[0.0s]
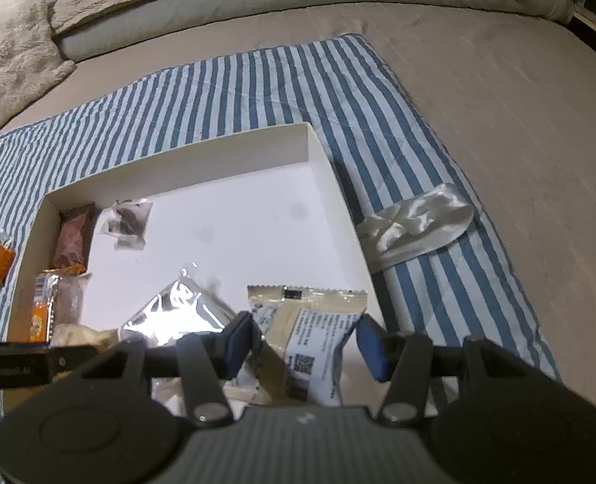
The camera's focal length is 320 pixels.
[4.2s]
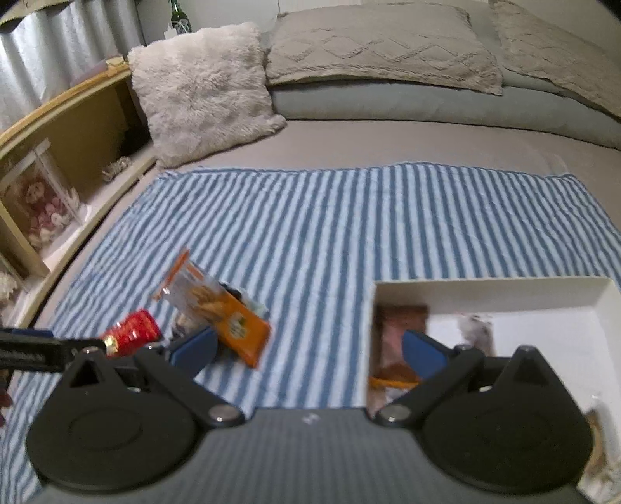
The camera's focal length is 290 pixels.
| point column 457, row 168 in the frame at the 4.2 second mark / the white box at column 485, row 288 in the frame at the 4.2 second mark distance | 0.299 metres |
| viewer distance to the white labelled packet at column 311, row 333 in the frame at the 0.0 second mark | 0.125 metres |
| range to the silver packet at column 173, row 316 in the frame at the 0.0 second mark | 0.191 metres |
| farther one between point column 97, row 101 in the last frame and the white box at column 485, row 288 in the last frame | point column 97, row 101 in the last frame |
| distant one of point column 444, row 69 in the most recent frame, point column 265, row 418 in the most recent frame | point column 444, row 69 in the most recent frame |
